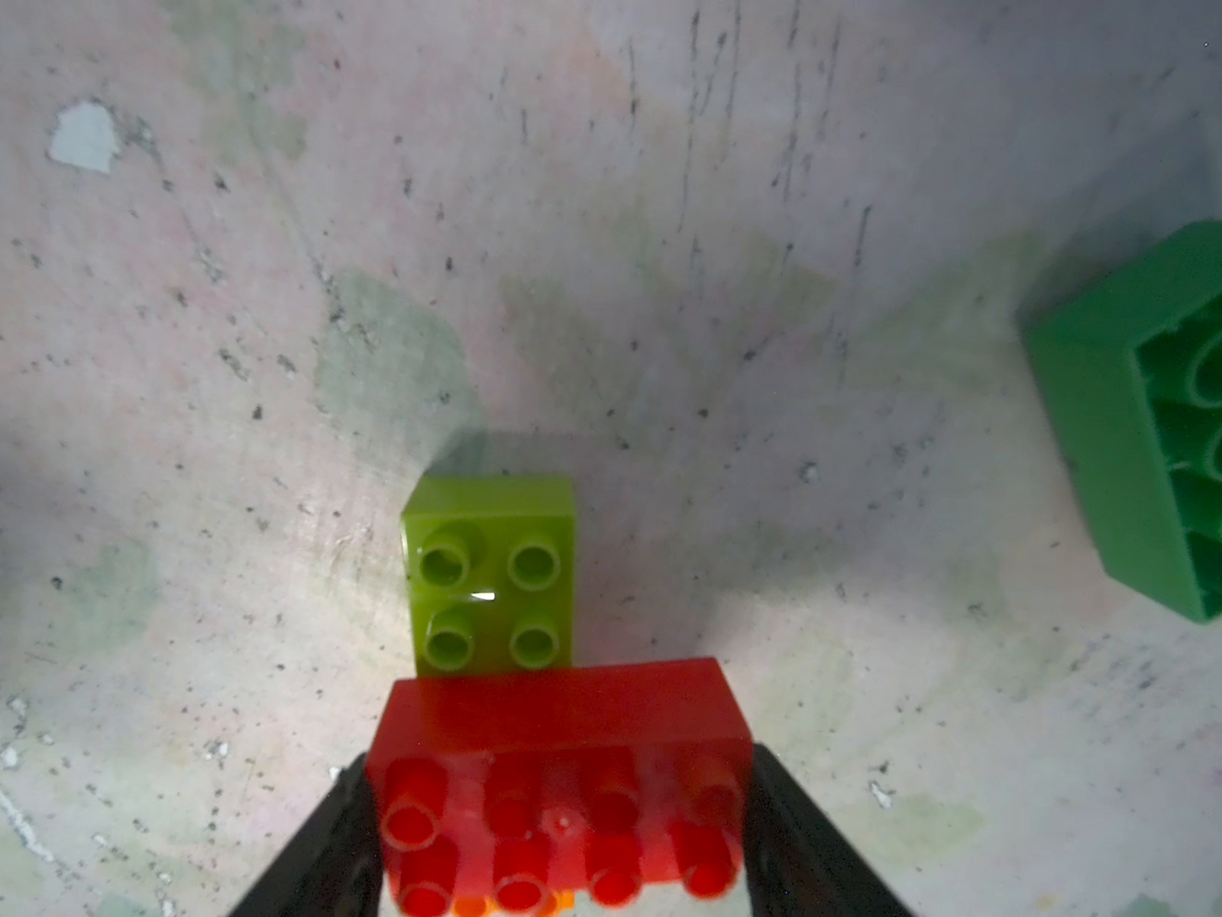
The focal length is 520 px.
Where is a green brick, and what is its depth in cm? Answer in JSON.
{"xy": [1149, 358], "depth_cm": 8.4}
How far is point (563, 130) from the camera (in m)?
0.081
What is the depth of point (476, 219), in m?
0.085
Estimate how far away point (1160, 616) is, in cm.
11.9
